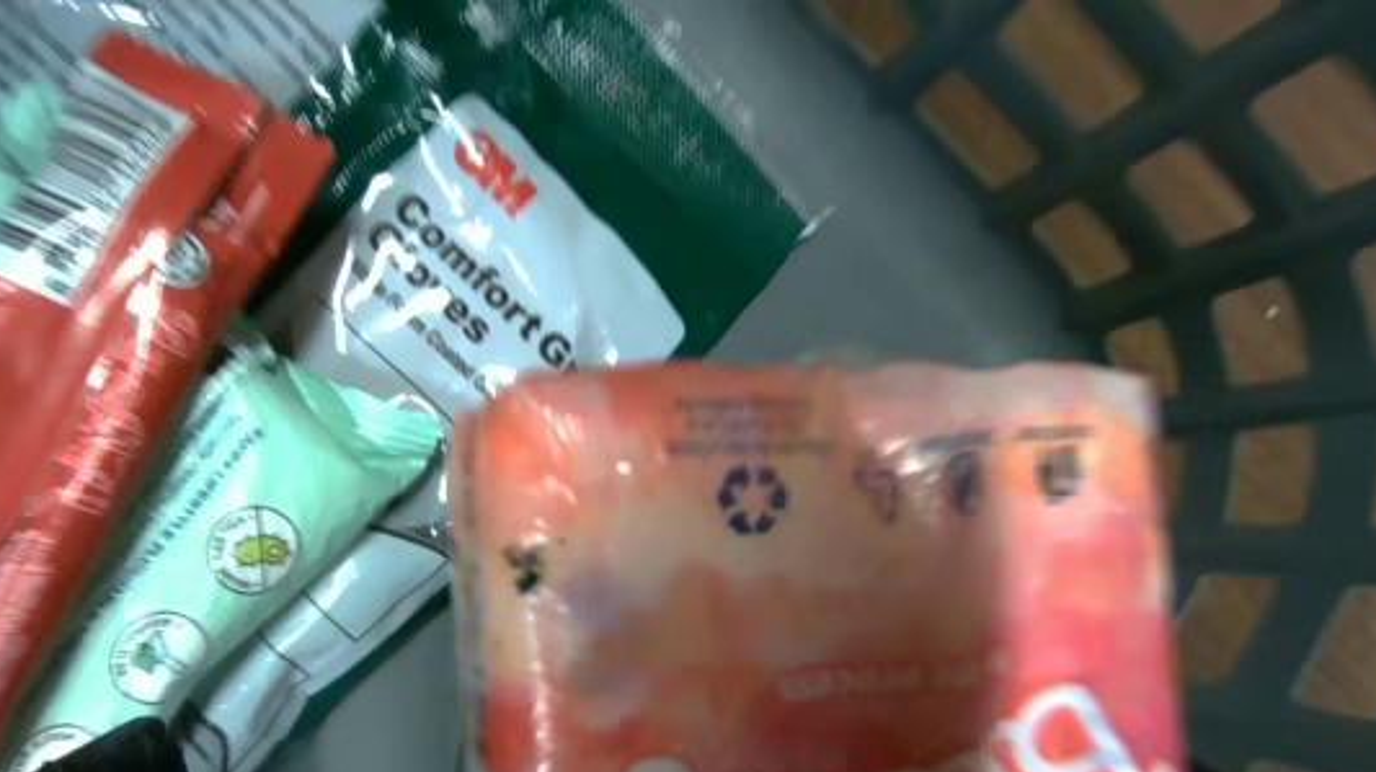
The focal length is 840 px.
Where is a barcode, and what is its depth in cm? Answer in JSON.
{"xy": [122, 127], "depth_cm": 11.2}
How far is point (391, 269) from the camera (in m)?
0.141
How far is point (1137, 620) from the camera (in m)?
0.061
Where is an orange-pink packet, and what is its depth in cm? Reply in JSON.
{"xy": [829, 726], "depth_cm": 5.8}
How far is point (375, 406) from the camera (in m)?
0.136
